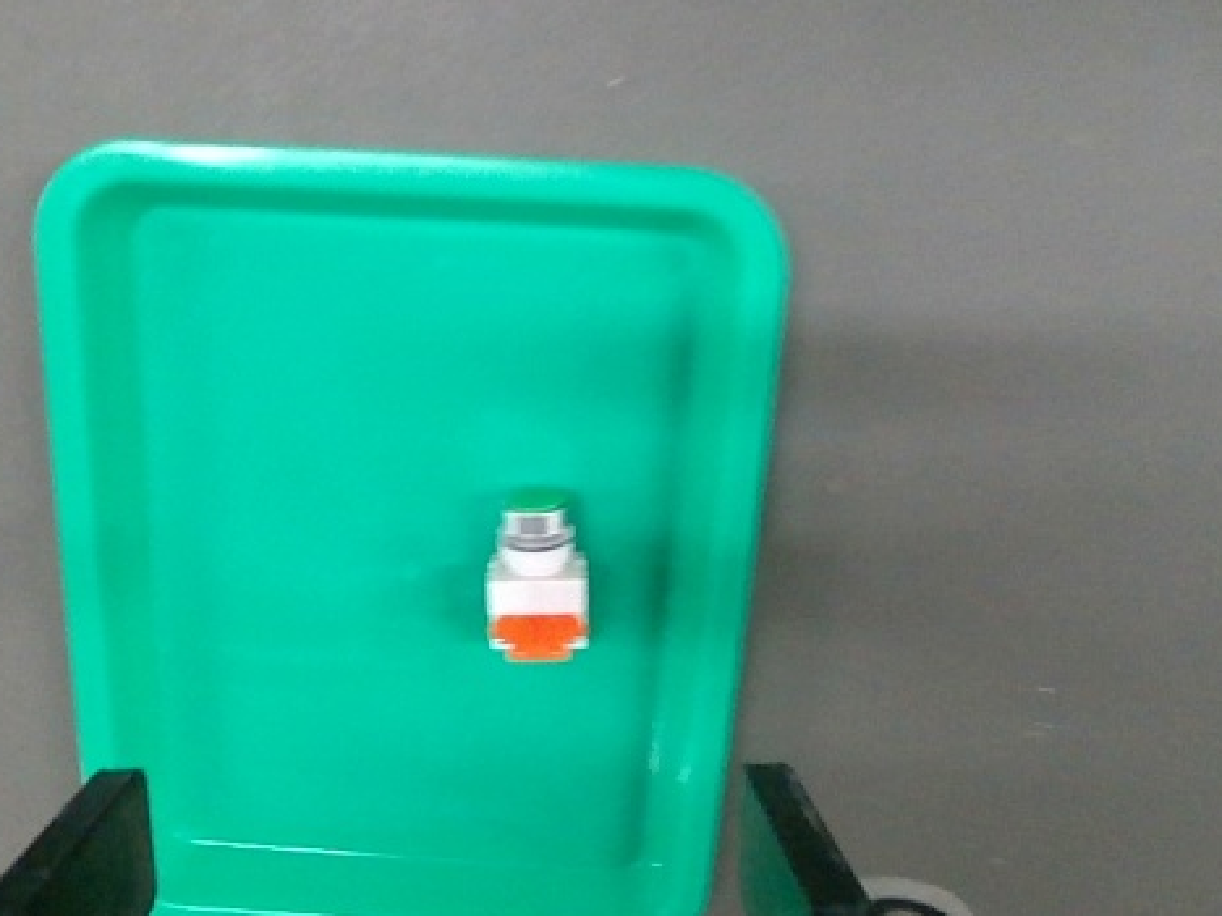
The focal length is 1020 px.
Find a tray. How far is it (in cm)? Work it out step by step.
Pixel: (299, 336)
Endpoints: (59, 533), (754, 568)
Span in the image = sqrt((754 - 59)^2 + (568 - 533)^2) = 696 px
True span ≈ 26.3 cm
Distance from the camera = focal length * true span / span in the image = 1020 * 26.3 / 696 = 38.5 cm
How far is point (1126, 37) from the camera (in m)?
0.346
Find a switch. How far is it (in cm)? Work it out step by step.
Pixel: (540, 582)
Endpoints: (537, 509), (537, 660)
Span in the image = 660 - 509 = 151 px
True span ≈ 6.0 cm
Distance from the camera = focal length * true span / span in the image = 1020 * 6.0 / 151 = 40.5 cm
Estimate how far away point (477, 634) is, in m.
0.422
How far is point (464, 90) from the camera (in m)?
0.359
